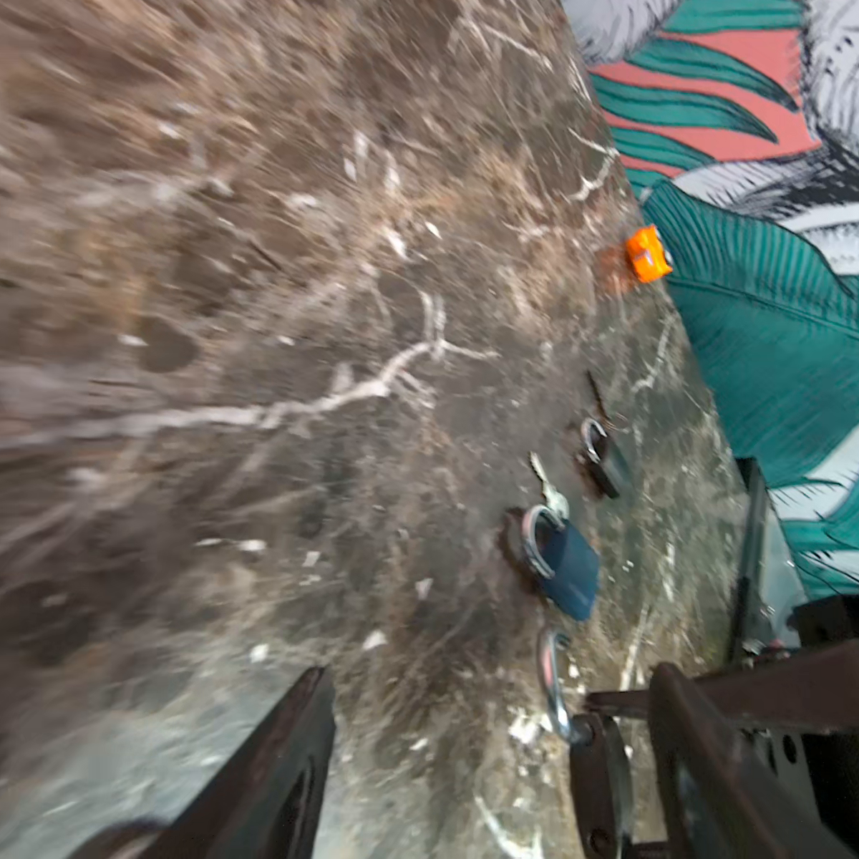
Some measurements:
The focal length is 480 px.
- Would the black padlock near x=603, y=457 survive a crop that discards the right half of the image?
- no
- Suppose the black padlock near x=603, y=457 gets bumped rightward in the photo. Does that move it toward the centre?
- no
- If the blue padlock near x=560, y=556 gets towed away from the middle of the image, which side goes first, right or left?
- right
